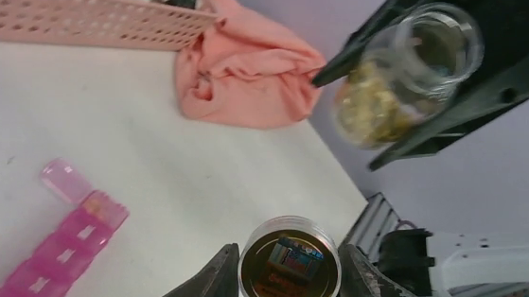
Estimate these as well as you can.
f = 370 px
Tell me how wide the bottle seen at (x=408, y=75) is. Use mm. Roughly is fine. ~48 millimetres.
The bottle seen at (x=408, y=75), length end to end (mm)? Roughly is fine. ~81 millimetres.
